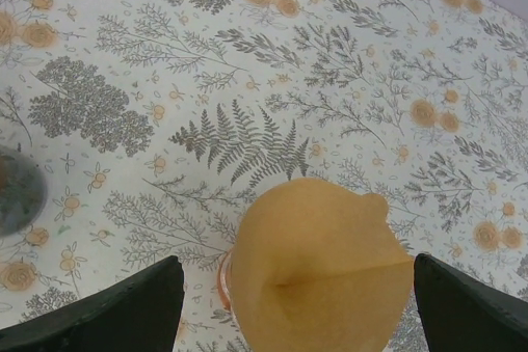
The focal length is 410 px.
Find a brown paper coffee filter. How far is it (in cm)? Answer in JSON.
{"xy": [321, 275], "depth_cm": 28.1}
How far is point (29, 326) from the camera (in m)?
0.085
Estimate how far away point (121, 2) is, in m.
0.452
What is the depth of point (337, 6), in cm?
53.2
